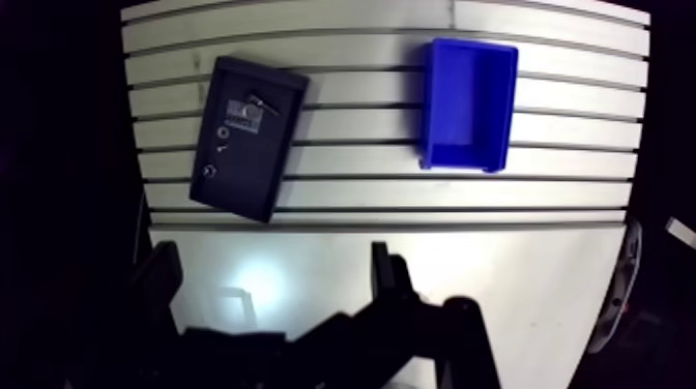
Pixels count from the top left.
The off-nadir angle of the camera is 20°.
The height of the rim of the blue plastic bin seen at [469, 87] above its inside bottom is 0.075 m.
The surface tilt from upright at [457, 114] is 88°.
